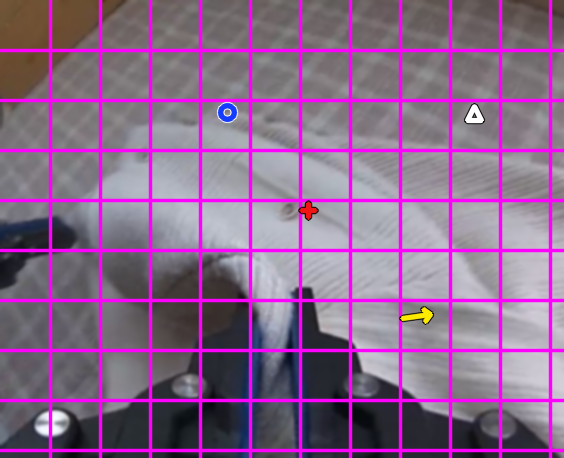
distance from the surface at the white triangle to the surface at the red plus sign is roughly 152 millimetres
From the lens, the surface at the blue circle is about 368 millimetres away.
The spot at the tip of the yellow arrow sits 190 millimetres from the camera.
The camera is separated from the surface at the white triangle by 291 millimetres.
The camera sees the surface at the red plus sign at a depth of 238 millimetres.
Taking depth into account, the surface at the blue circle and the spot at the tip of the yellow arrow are 252 millimetres apart.
